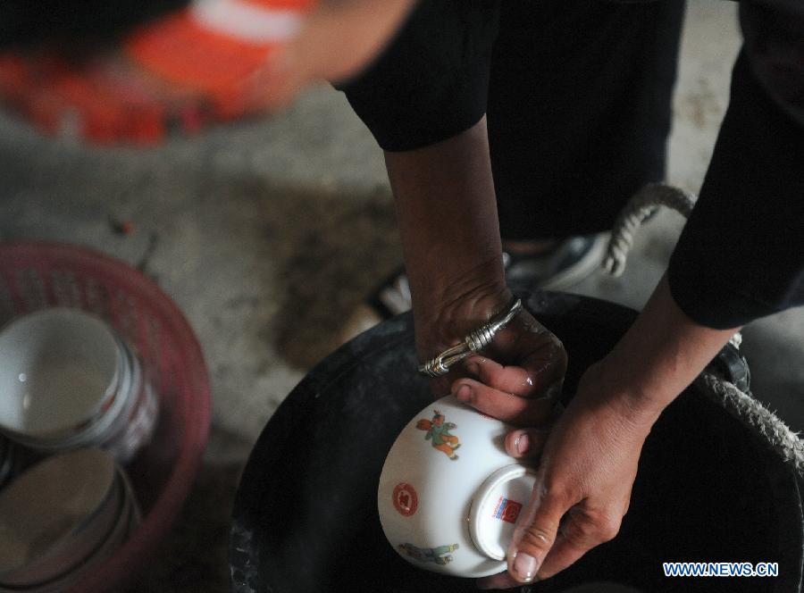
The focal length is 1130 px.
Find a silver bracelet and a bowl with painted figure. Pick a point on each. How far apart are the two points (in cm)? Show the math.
Silver bracelet: at (470, 343), depth ≈ 69.6 cm
Bowl with painted figure: at (452, 490), depth ≈ 65.0 cm
Gap across the image ≈ 8.4 cm
Depth gap = 69.6 - 65.0 = 4.6 cm
Straight-line distance = sqrt(gap across the image^2 + depth gap^2) = sqrt(8.4^2 + 4.6^2) = 9.6 cm
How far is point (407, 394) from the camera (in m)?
0.781
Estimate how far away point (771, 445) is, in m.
0.643
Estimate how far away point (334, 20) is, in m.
0.380
